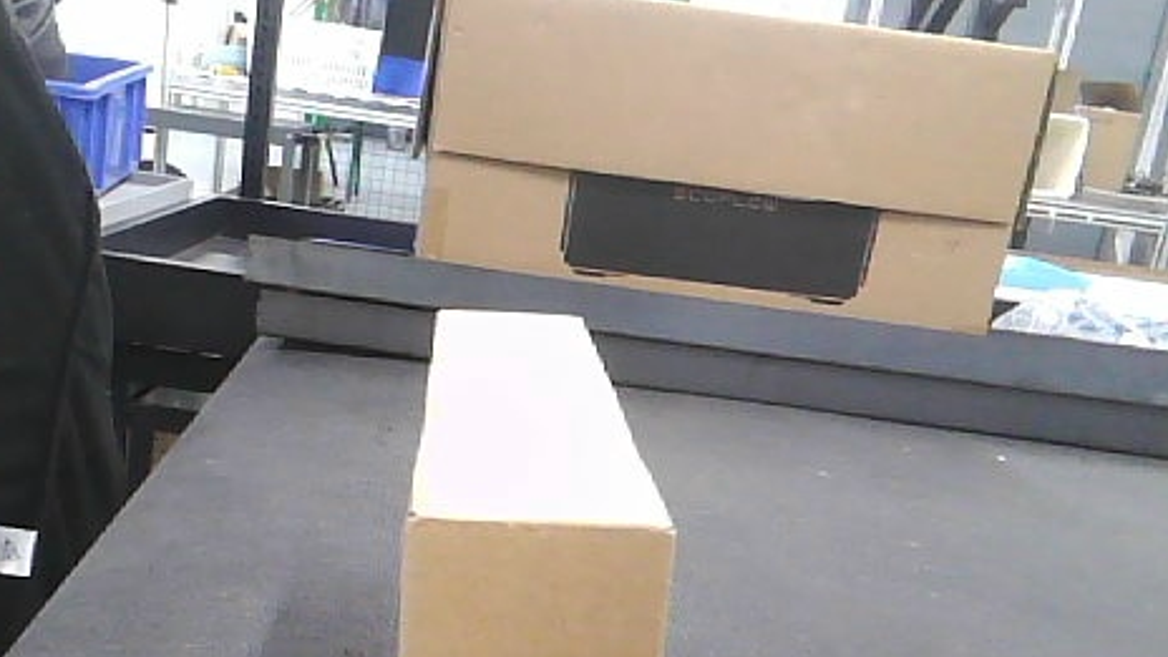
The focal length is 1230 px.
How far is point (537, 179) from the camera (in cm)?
93.6
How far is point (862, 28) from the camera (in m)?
0.914
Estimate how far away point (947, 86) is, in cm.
91.6
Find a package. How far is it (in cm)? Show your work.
Pixel: (537, 557)
Opposite edges: (405, 527), (673, 554)
Apparent span = √((673 - 405)² + (554 - 527)²) = 269 px
True span ≈ 5.1 cm
Depth = focal length · true span / apparent span = 1230 · 5.1 / 269 = 23.3 cm
